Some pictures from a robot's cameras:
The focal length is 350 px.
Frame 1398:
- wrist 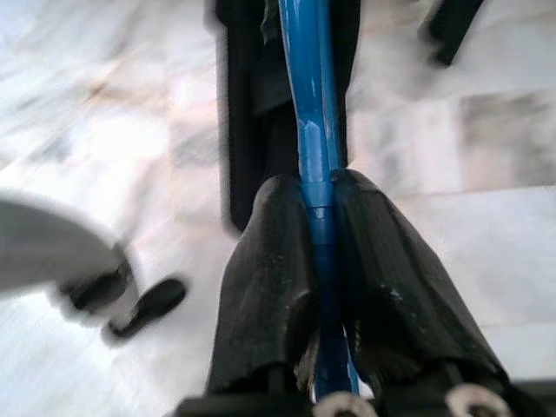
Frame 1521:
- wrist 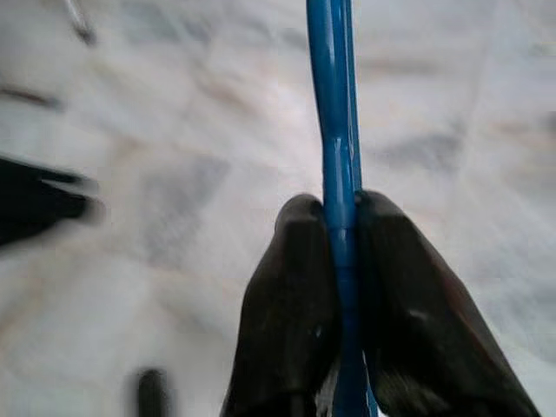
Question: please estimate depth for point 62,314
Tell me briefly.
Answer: From the viewpoint of this photo, point 62,314 is 28.6 inches away.

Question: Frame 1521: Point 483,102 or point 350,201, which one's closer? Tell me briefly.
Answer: Of point 350,201 and point 483,102, the one in front from the camera's view is point 350,201.

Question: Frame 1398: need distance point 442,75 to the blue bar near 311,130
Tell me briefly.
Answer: Point 442,75 and the blue bar near 311,130 are 37.7 inches apart.

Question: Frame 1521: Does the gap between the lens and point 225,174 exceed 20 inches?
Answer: yep

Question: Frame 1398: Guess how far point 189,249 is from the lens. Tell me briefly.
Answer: The z-distance from the camera to point 189,249 is 30.7 inches.

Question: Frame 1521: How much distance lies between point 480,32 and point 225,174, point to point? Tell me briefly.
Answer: The 3D distance between point 480,32 and point 225,174 comes to 26.3 inches.

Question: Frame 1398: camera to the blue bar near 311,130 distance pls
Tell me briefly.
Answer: The blue bar near 311,130 lies at roughly 3.8 inches from the camera.

